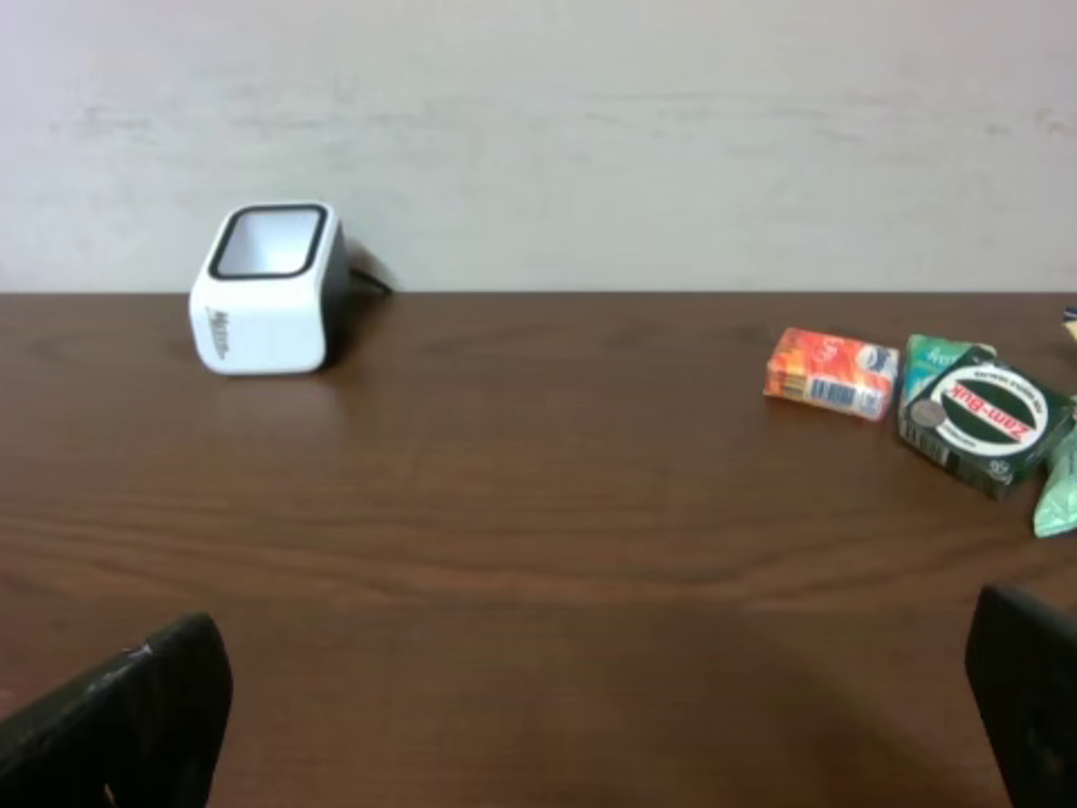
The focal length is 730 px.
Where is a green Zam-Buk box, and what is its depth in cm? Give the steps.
Location: (986, 418)
Endpoints: (951, 470), (1017, 374)
Apparent span = sqrt((1017 - 951)**2 + (470 - 374)**2) = 116 px
Real span ~ 6.4 cm
Depth = focal length * real span / apparent span = 730 * 6.4 / 116 = 40.3 cm
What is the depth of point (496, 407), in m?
0.466
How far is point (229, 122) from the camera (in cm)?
56.5
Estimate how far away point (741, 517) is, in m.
0.370
